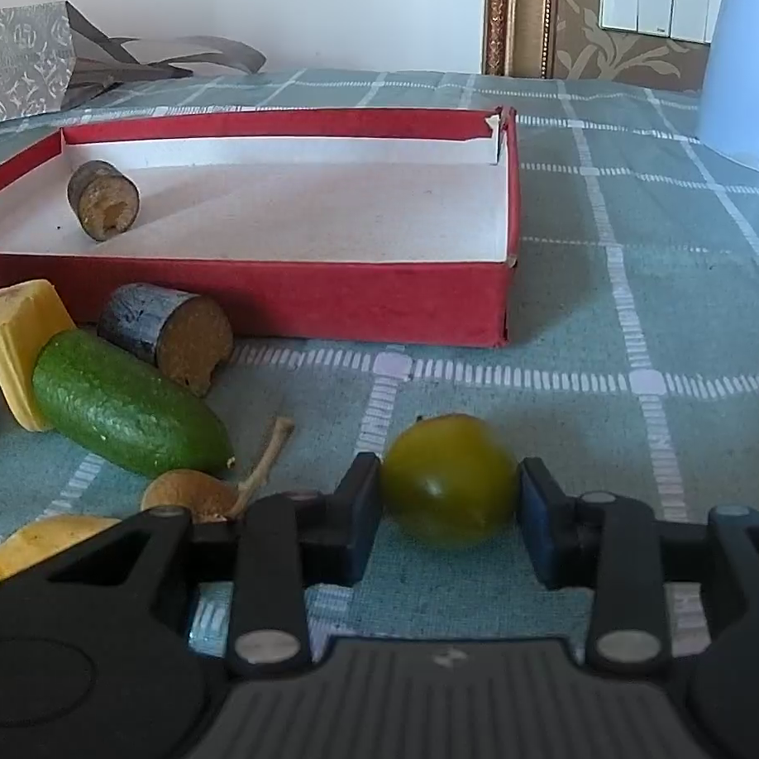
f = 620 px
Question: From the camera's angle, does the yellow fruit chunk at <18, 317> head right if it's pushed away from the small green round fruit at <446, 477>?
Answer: no

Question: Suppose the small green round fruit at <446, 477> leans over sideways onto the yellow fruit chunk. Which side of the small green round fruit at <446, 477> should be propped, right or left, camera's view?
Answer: left

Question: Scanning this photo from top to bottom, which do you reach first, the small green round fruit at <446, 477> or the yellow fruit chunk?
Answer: the yellow fruit chunk

